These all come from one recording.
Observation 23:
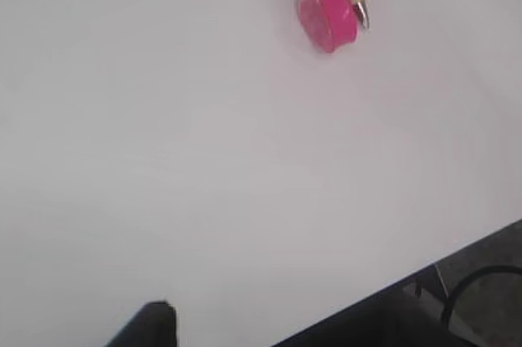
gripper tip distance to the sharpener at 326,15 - 26.3 centimeters
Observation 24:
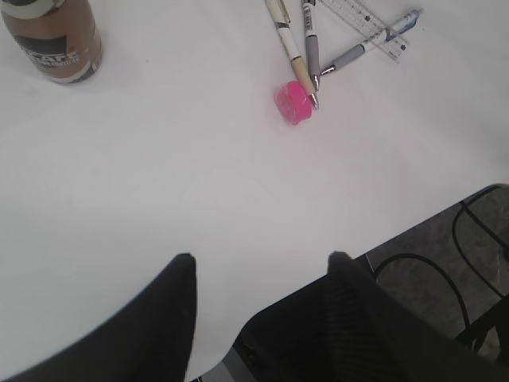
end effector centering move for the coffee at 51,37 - 13.9 centimeters left, 6.6 centimeters up
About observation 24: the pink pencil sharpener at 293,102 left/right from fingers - 3.1 centimeters right
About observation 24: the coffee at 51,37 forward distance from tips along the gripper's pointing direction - 17.5 centimeters
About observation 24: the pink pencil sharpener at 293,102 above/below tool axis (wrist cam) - 0.9 centimeters up
